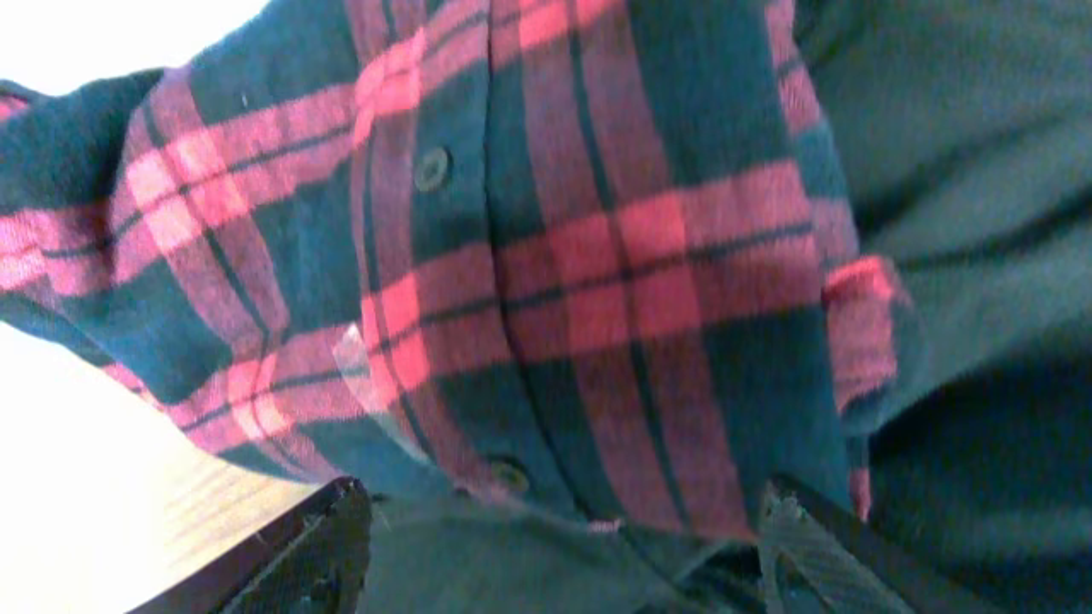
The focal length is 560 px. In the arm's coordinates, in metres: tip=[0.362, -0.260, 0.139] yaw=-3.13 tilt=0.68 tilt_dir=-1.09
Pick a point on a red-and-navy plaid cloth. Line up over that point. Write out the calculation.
Red-and-navy plaid cloth: at (514, 186)
Where the gripper would land: (593, 477)
Gap right in the image ≈ -0.013 m
Gap up in the image ≈ 0.064 m
Image right, in the arm's axes = (cos(yaw), sin(yaw)) = (cos(-3.13), sin(-3.13)) = (-1.000, -0.012)
Image up, in the arm's axes = (-sin(yaw), cos(yaw)) = (0.012, -1.000)
Move = gap right × image right + gap up × image up = -0.013 × (-1.000, -0.012) + 0.064 × (0.012, -1.000) = (0.014, -0.064) m
New position = tip + move = (0.362, -0.260) + (0.014, -0.064) = (0.376, -0.324) m
Distance to move = √(0.014² + (-0.064)²) = 0.066 m
Lined up before moving (within 0.02 m)? 0.066 ≥ 0.02, so no
